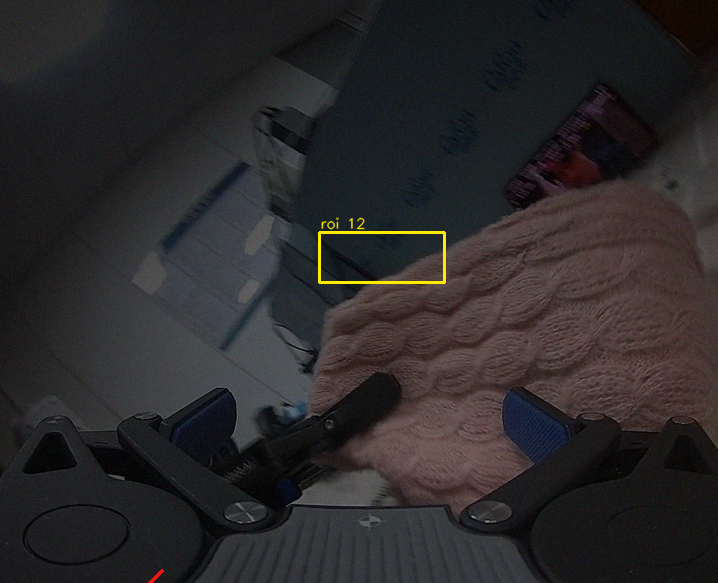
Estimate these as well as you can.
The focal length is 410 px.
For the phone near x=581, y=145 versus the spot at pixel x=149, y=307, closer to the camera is the phone near x=581, y=145.
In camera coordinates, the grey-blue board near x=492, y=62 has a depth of 0.3 metres.
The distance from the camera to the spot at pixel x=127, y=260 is 2.3 metres.
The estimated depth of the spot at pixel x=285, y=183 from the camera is 0.7 metres.
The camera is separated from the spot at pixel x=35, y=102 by 1.5 metres.
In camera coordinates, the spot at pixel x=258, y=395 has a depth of 2.2 metres.
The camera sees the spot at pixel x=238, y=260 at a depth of 2.5 metres.
